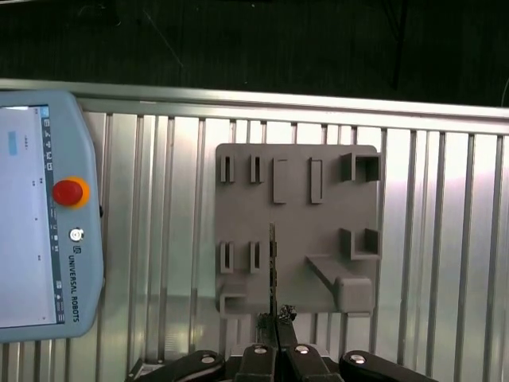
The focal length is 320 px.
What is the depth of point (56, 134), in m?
0.364
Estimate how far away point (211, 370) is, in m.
0.101
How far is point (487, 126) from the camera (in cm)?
41.4
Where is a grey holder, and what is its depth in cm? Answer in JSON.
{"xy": [315, 190], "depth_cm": 39.5}
